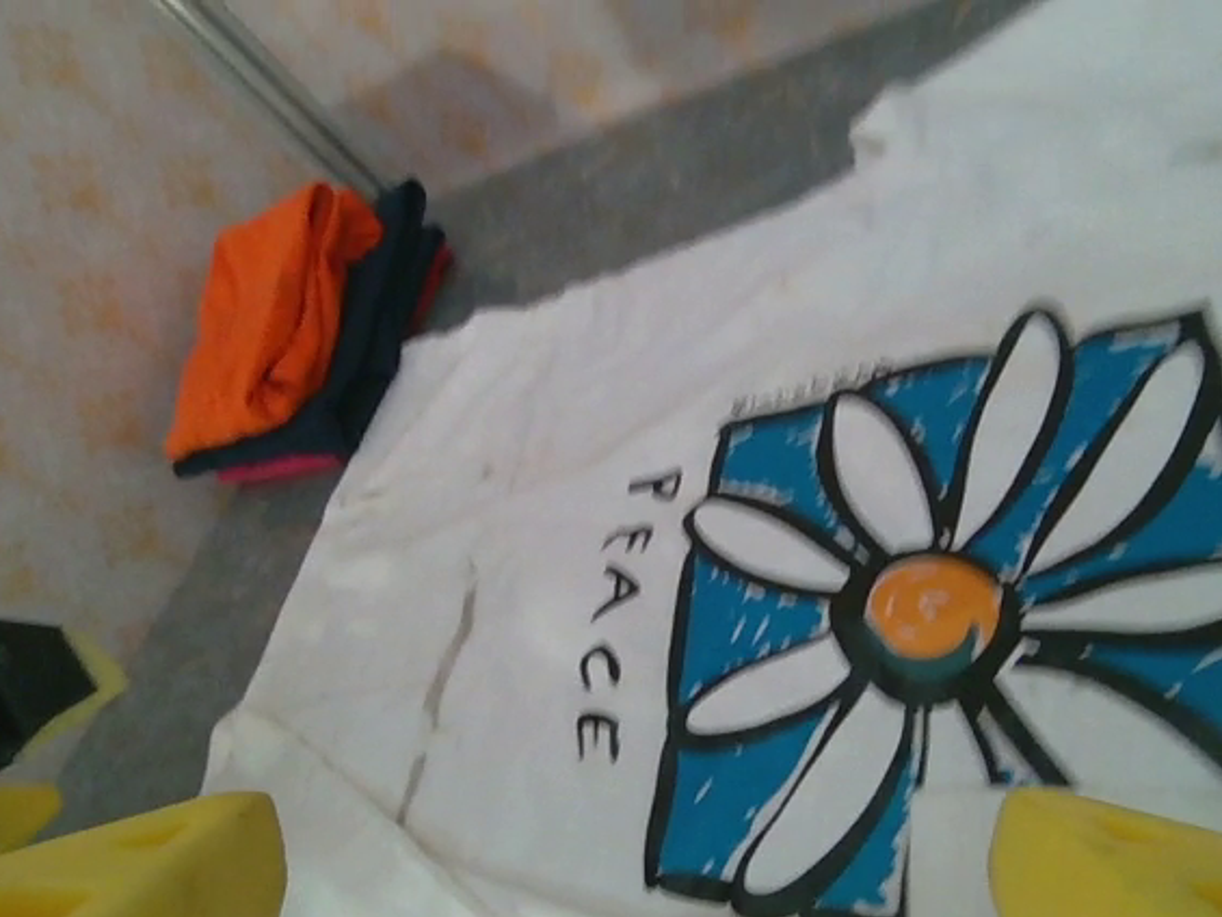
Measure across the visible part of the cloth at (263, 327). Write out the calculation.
True size ≈ 20.4 cm
Endpoints: (218, 445), (319, 185)
Size in the image = √((319 − 218)² + (445 − 185)²) = 279 px
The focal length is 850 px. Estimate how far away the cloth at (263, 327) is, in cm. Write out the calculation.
Distance = focal length × true size / size in the image = 850 × 20.4 / 279 = 62.2 cm
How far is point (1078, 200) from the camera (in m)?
0.338
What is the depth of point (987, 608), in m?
0.269
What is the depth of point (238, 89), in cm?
75.9
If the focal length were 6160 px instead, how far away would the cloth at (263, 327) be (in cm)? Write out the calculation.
Distance = focal length × true size / size in the image = 6160 × 20.4 / 279 = 450.4 cm
